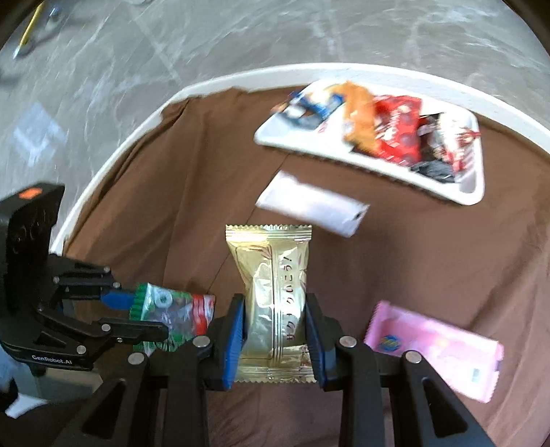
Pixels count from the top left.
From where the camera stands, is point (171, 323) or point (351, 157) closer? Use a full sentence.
Between point (351, 157) and point (171, 323), the nearer to the camera turns out to be point (171, 323).
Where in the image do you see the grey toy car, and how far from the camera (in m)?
I can't find the grey toy car in this picture.
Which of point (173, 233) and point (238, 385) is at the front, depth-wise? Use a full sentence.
When point (173, 233) and point (238, 385) are compared by distance to the camera, the closer is point (238, 385).
